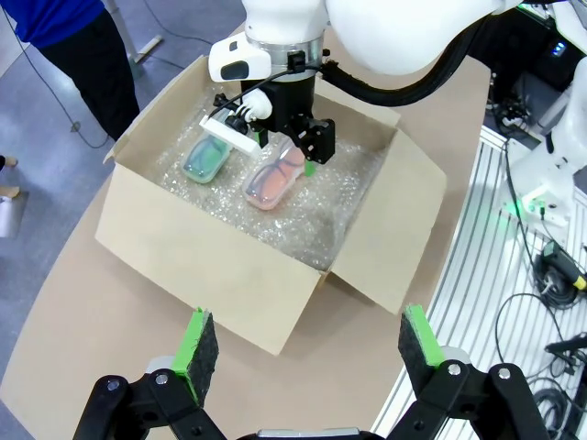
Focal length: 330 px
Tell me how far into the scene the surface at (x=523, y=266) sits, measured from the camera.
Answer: 660 millimeters
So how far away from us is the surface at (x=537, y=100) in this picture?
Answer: 1824 millimeters
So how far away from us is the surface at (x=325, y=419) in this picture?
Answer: 418 millimeters
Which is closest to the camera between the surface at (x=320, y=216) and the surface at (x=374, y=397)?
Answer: The surface at (x=374, y=397)
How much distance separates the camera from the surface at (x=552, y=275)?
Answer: 630 millimeters
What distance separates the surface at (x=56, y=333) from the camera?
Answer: 441 millimeters
